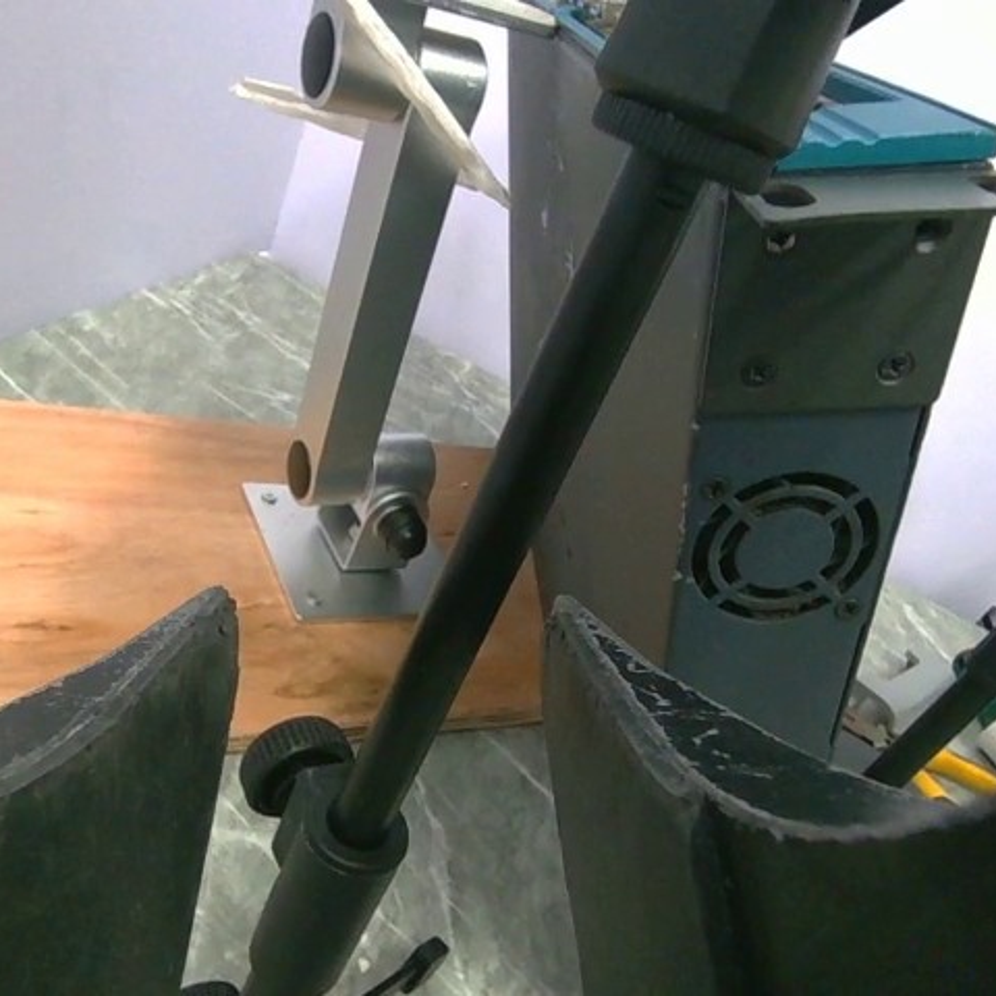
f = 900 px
the wooden board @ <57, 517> side relative to gripper (left/right) - left
the wooden board forward distance from tips along the gripper's axis - 16.8 centimetres
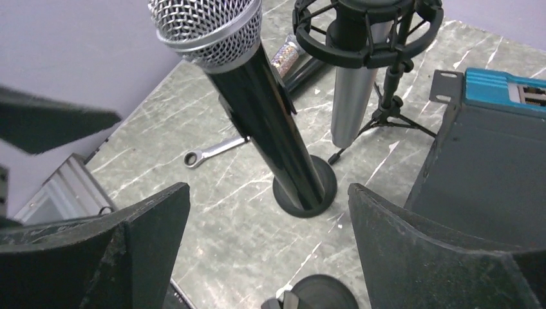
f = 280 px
the grey microphone @ <355, 80> side relative to gripper (left/right) - right
the grey microphone @ <355, 80> forward distance from tips along the gripper's axis - 10.7 centimetres
